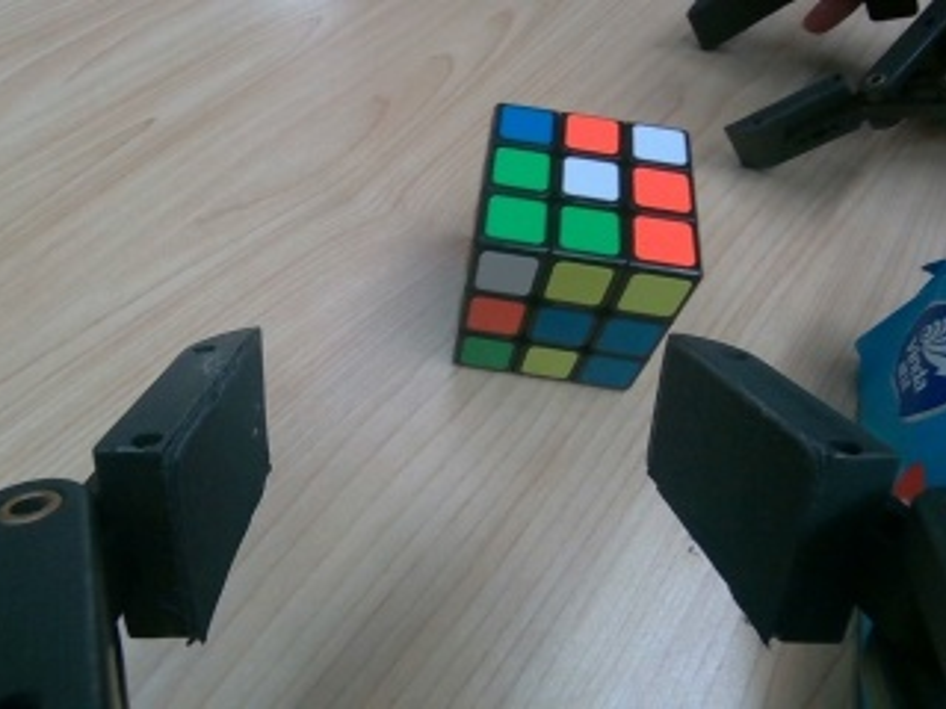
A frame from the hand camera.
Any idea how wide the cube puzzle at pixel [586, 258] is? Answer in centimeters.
about 5.4 cm

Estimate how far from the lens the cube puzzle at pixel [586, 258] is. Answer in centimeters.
about 15.5 cm

